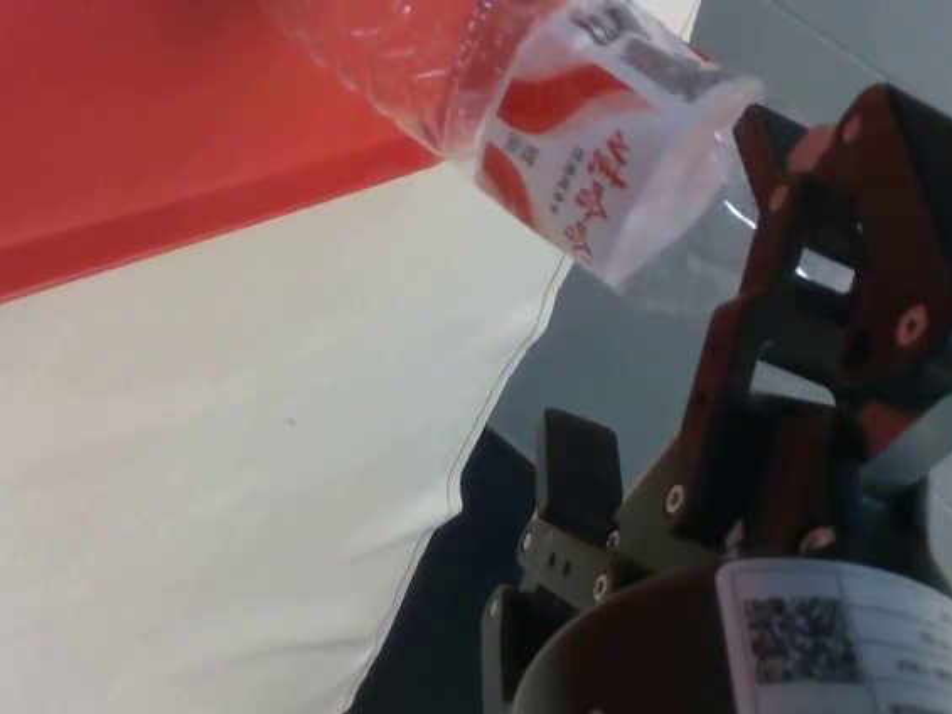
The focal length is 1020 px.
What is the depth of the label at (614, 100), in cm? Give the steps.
Physical size ≈ 6.3 cm
Endpoints: (517, 218), (670, 34)
Size in pixels = √((670 - 517)² + (218 - 34)²) = 239 px
Distance from the camera = focal length · physical size / size in pixels = 1020 · 6.3 / 239 = 26.9 cm
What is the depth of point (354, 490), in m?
0.725
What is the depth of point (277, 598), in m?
0.744
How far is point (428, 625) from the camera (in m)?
1.318
